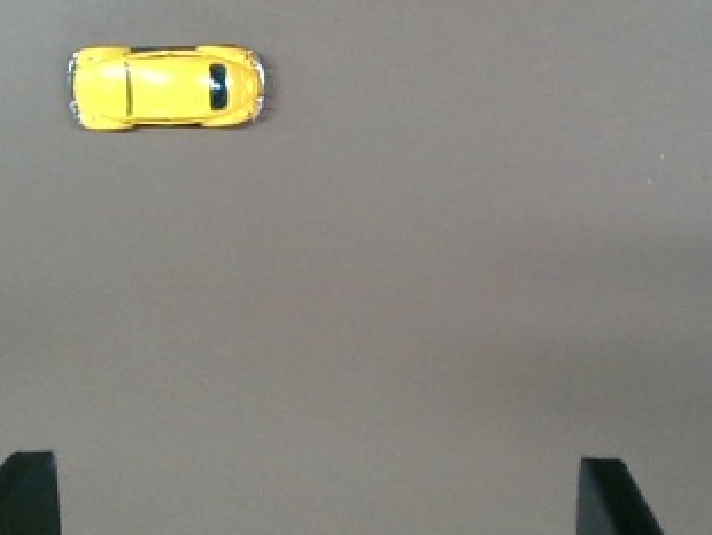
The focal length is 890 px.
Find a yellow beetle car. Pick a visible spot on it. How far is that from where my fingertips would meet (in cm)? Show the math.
Where the fingertips would meet: at (326, 478), depth ~ 16.4 cm
Yellow beetle car: at (203, 83), depth ~ 48.9 cm
Ahead = object depth - fingertip depth = 48.9 - 16.4 = 32.5 cm
Right of the fingertips ~ -8.9 cm
Down from the fingertips ~ -9.9 cm
Total distance = sqrt(ahead**2 + right**2 + down**2) = sqrt(32.5**2 + (-8.9)**2 + (-9.9)**2) = 35.1 cm
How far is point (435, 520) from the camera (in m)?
0.55
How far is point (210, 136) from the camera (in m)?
0.53
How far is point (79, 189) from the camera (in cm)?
52.7
